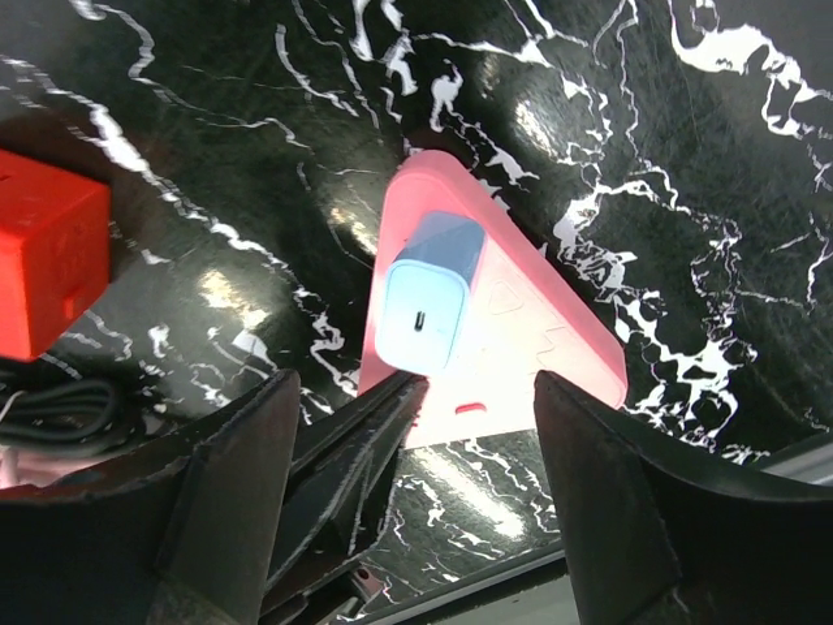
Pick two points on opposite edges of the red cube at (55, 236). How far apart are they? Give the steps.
Physical span ≈ 7.4 cm
Edge pixels: (55, 166), (55, 341)
Apparent span = 341 − 166 = 175 px
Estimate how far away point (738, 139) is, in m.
0.202
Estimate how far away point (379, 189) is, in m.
0.219
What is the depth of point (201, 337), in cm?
26.8
